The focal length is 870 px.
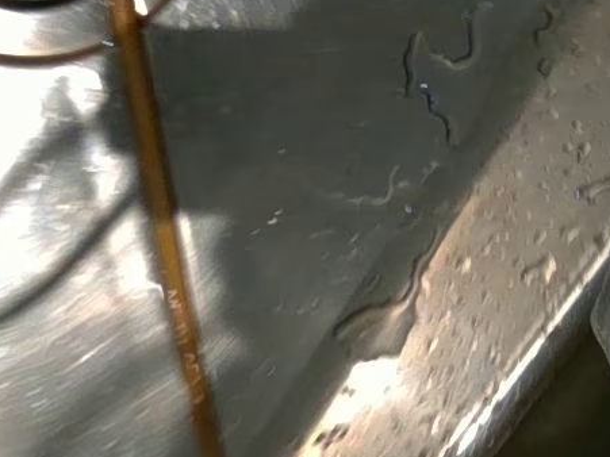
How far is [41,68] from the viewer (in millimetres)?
283

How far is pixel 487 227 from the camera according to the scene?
32.5 centimetres

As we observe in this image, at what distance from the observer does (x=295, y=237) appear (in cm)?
31.0

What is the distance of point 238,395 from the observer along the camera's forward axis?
1.046 feet

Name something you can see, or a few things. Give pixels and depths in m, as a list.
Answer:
- chopstick (157,223): 0.300 m
- sink floor (321,125): 0.303 m

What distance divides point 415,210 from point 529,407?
0.088m

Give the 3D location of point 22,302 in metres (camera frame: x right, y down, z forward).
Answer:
(-0.099, 0.026, 0.295)

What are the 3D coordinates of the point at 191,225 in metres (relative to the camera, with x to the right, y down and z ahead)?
(-0.040, -0.001, 0.302)

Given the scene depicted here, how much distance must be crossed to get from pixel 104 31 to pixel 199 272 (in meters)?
0.087

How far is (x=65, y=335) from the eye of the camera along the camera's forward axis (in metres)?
0.300

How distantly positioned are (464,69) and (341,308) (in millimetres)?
93

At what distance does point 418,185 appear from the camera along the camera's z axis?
1.035ft

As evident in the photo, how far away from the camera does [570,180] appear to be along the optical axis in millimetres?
327

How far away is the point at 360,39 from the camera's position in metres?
0.301

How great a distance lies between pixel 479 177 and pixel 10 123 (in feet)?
0.536
